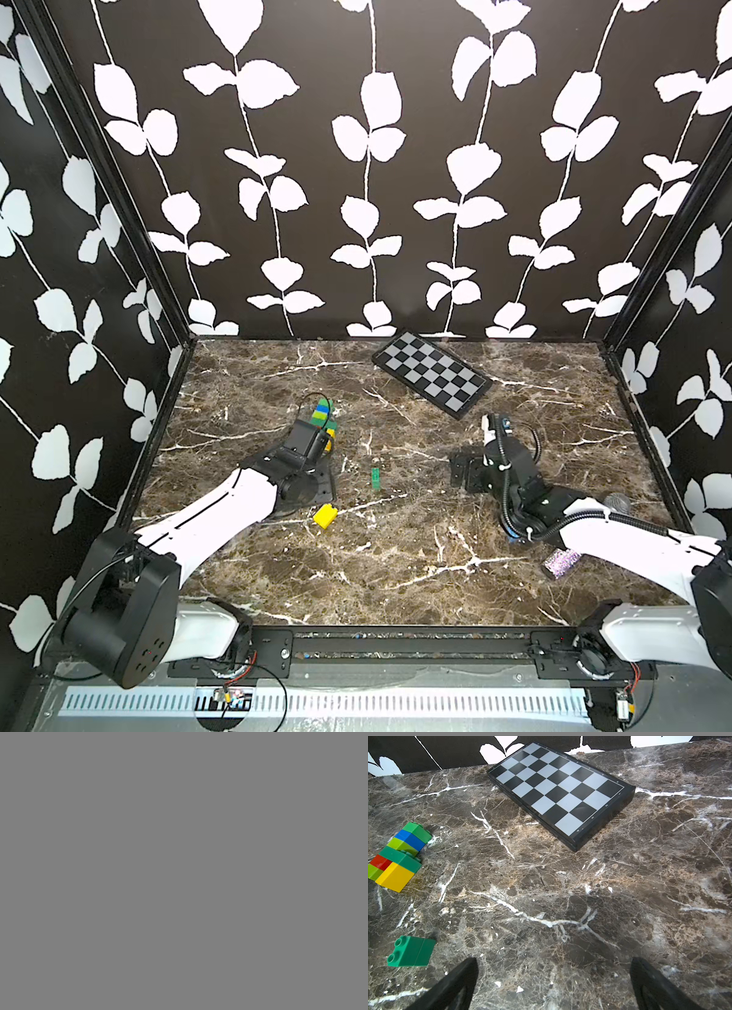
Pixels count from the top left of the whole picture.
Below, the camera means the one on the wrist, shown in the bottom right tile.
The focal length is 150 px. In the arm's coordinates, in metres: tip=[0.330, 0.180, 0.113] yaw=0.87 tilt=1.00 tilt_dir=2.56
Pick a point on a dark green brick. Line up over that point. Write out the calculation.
Dark green brick: at (411, 952)
Where the gripper would land: (567, 968)
Error right in the image ≈ -0.190 m
Error up in the image ≈ 0.014 m
Image right, in the arm's axes = (cos(yaw), sin(yaw)) = (cos(0.87), sin(0.87)) = (0.645, 0.764)
Image up, in the arm's axes = (-sin(yaw), cos(yaw)) = (-0.764, 0.645)
Move = error right * image right + error up * image up = -0.190 * (0.645, 0.764) + 0.014 * (-0.764, 0.645) = (-0.133, -0.136) m
New position = tip + move = (0.330, 0.180) + (-0.133, -0.136) = (0.197, 0.044) m
Length of the move = sqrt((-0.133)^2 + (-0.136)^2) = 0.190 m
Lined up before moving (within 0.02 m)? 0.190 >= 0.02, so no
